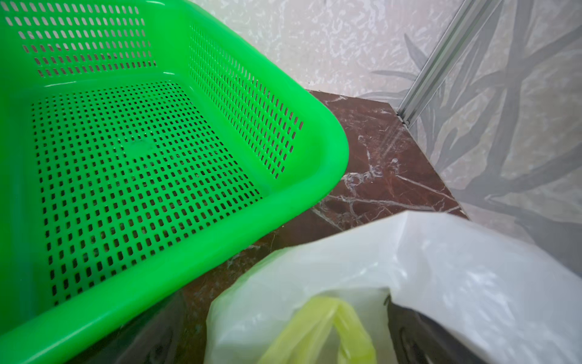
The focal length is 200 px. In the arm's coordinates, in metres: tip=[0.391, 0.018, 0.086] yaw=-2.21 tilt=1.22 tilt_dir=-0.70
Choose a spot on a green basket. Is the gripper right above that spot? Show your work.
Green basket: at (168, 147)
Spot straight below the gripper: (268, 332)
Gap right in the image ≈ -0.128 m
Gap up in the image ≈ 0.162 m
Image right, in the arm's axes = (cos(yaw), sin(yaw)) = (cos(-2.21), sin(-2.21)) = (-0.597, -0.803)
Image up, in the arm's axes = (-sin(yaw), cos(yaw)) = (0.803, -0.597)
Move = gap right × image right + gap up × image up = -0.128 × (-0.597, -0.803) + 0.162 × (0.803, -0.597) = (0.207, 0.006) m
New position = tip + move = (0.391, 0.018) + (0.207, 0.006) = (0.598, 0.024) m
Distance to move = √(0.207² + 0.006²) = 0.207 m
Lined up (within 0.02 m)? 0.207 ≥ 0.02, so no
